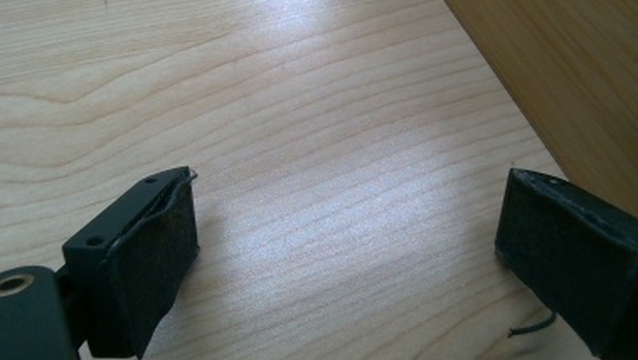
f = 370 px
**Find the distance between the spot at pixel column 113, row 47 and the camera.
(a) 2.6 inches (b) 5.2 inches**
(b) 5.2 inches

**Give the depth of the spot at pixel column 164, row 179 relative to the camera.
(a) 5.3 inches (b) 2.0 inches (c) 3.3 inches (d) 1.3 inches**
(c) 3.3 inches

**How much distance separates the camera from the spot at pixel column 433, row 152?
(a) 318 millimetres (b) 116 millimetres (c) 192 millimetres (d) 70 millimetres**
(b) 116 millimetres

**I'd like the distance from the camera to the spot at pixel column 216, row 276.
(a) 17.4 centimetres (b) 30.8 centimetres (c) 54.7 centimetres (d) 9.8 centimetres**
(d) 9.8 centimetres

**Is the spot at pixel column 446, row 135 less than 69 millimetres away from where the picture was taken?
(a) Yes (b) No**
(b) No

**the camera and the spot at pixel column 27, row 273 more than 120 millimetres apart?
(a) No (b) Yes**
(a) No

